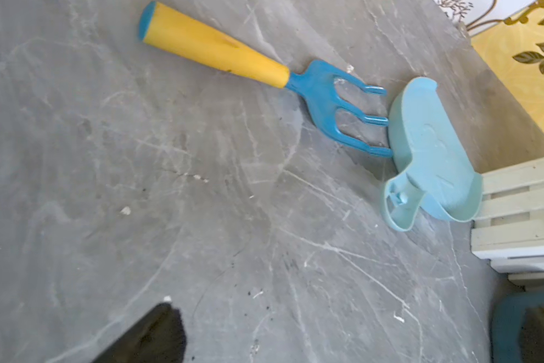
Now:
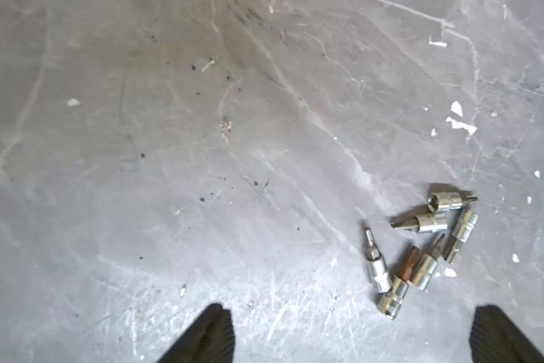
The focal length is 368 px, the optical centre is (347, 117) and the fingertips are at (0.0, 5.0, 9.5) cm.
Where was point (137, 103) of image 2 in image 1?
[205, 311]
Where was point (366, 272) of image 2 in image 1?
out of view
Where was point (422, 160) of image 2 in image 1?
out of view
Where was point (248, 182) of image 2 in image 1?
out of view
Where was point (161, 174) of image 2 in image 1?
out of view
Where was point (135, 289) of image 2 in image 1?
out of view
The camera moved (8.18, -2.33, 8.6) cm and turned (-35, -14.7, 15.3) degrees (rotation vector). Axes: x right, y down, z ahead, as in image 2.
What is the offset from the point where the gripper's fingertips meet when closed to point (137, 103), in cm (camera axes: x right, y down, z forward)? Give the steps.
Match in image 1: (205, 311)
Lens distortion: small
Without the rotation = (205, 311) rotated by (35, 14.7, -15.3) degrees = (336, 82)
Shift in x = 336 - 137 = 199 px
Pixels from centre = 336 - 347 = -11 px
Depth = (focal length × move right - pixels from centre × move ahead) / shift = (368 × 8.18 - (-11) × 8.6) / 199 = (3010.24 - (-94.6)) / 199 = 3104.84 / 199 = 15.6 cm
Right of the camera = (x - centre x) × depth / focal length = (137 - 347) × 15.6 / 368 = -8.9 cm
Down from the camera = (y - centre y) × depth / focal length = (103 - 117) × 15.6 / 368 = -0.6 cm
From the fingertips = (right, down, depth) - fingertips = (-8.9, -0.6, 15.6) - (0.0, 5.0, 9.5) = (-8.9, -5.6, 6.1) cm
Between the fingers? no
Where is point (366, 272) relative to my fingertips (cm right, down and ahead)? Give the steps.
Match in image 1: out of view, so can't triangulate
Estimated depth ≈ 20.7 cm
Right of the camera ≈ 1.1 cm
Down from the camera ≈ 8.1 cm
From the fingertips = (right, down, depth) - fingertips = (1.1, 8.1, 20.7) - (0.0, 5.0, 9.5) = (1.1, 3.1, 11.2) cm
Between the fingers? no
